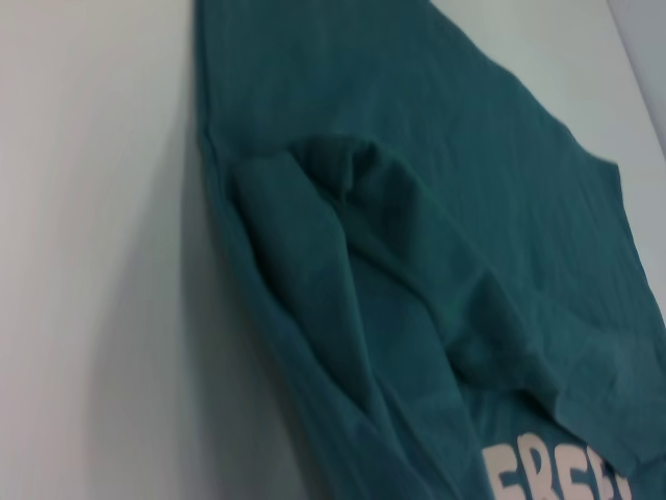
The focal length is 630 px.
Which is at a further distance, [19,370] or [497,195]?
[497,195]

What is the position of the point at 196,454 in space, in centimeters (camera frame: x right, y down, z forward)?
(-4.1, 6.4, 20.3)

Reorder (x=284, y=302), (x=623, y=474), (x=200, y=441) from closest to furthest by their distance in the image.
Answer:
1. (x=200, y=441)
2. (x=284, y=302)
3. (x=623, y=474)

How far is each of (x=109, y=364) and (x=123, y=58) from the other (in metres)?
0.119

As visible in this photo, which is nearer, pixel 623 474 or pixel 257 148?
pixel 257 148

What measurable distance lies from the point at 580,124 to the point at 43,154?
1.972ft

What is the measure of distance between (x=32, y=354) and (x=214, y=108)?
0.435 ft

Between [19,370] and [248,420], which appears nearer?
[19,370]

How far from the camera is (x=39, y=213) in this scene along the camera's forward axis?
19.3 centimetres

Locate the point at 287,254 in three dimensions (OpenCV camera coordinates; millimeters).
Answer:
(-16, 0, 261)

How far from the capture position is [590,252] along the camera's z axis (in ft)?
1.764

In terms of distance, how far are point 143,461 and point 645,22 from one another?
1.097m

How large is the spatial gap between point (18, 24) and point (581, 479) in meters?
0.372

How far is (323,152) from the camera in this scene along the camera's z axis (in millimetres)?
305

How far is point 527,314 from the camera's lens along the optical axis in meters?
0.409

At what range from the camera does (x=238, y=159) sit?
0.880ft

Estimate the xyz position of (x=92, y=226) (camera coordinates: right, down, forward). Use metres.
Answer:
(-0.075, -0.009, 0.205)

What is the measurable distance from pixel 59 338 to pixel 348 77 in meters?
0.235

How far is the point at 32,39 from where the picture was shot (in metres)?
0.215

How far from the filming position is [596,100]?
2.542 feet

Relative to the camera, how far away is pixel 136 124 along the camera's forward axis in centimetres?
23.5

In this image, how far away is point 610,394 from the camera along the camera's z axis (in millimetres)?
453

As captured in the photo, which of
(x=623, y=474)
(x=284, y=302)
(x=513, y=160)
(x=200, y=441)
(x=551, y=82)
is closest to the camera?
(x=200, y=441)
